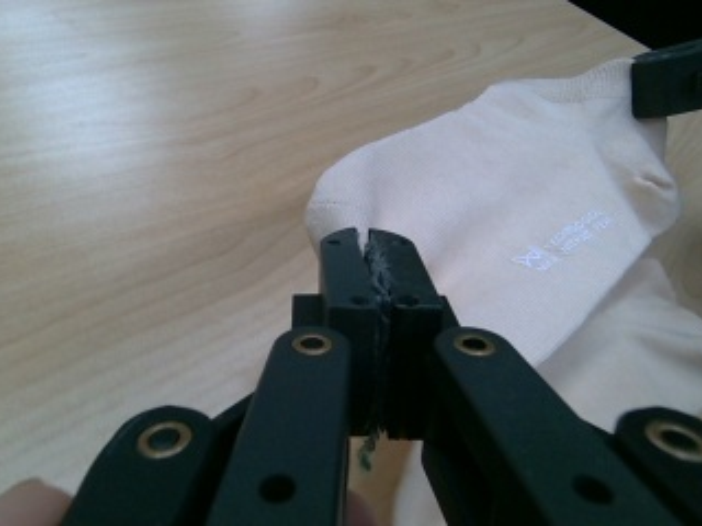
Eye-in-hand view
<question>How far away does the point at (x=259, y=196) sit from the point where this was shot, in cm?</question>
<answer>Its depth is about 21.5 cm.</answer>
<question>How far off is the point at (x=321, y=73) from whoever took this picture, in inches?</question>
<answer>The camera is 11.8 in from the point at (x=321, y=73).</answer>
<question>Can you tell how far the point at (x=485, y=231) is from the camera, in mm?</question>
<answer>About 141 mm from the camera.</answer>
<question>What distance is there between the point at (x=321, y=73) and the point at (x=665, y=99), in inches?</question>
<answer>The distance is about 7.2 in.</answer>
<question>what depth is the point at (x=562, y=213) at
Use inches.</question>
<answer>It's about 6.1 in away.</answer>
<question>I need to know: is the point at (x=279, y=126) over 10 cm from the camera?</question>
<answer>Yes</answer>
